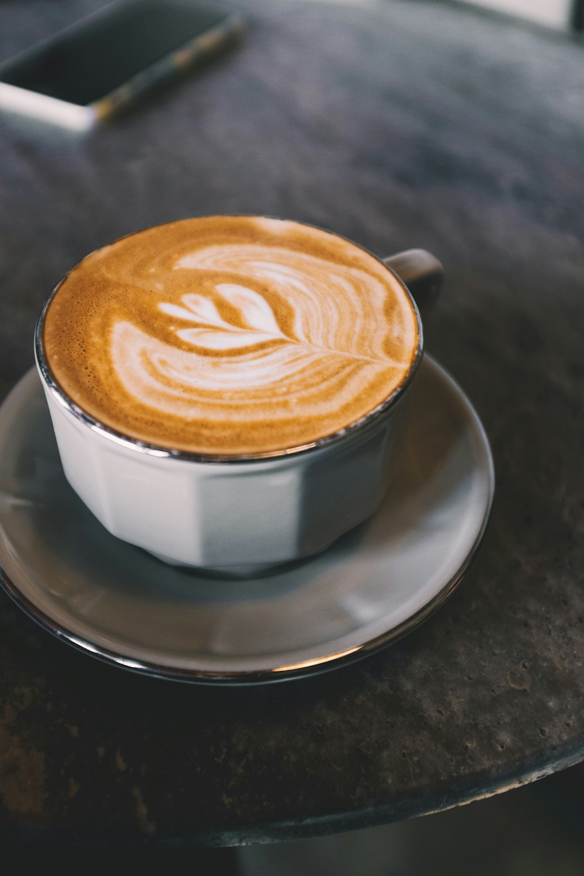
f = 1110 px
### Report the depth value at the point at <242, 299>. (in centimetres) Format: JSON
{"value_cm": 30.6}

### Report the depth value at the cup rim seen at <223, 457>. (in centimetres) Format: JSON
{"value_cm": 25.3}

### Report the depth value at the coffee cup handle seen at <419, 277>. (in centimetres) Format: JSON
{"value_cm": 32.4}

### Report the depth value at the latte in cup seen at <231, 334>. (in centimetres) Format: JSON
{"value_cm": 29.5}

